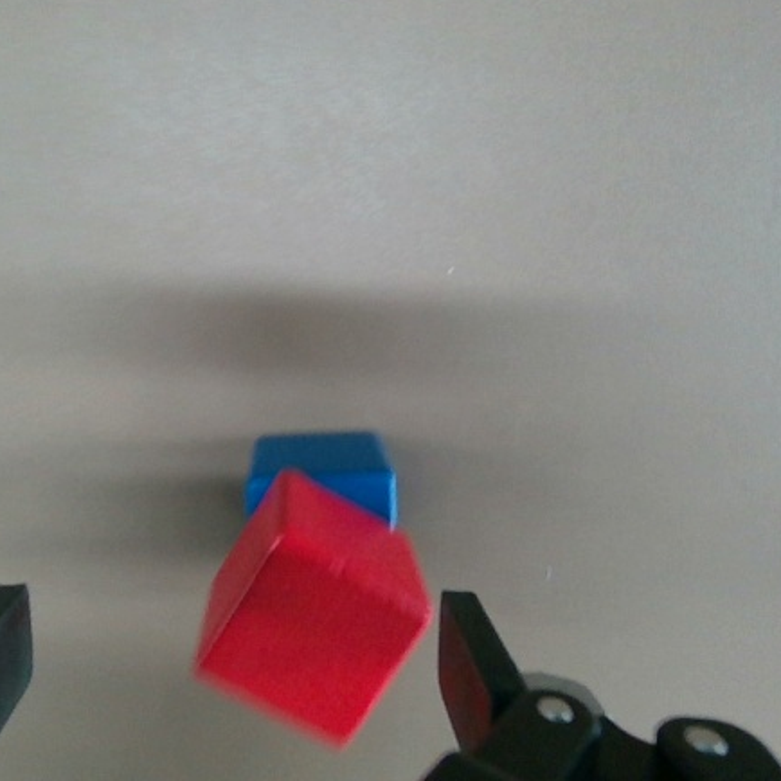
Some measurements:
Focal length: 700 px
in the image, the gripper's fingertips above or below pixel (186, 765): above
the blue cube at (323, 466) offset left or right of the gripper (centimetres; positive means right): 2.4
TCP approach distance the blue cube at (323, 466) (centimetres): 7.8
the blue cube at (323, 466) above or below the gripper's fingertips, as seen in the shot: above
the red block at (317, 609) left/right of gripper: right
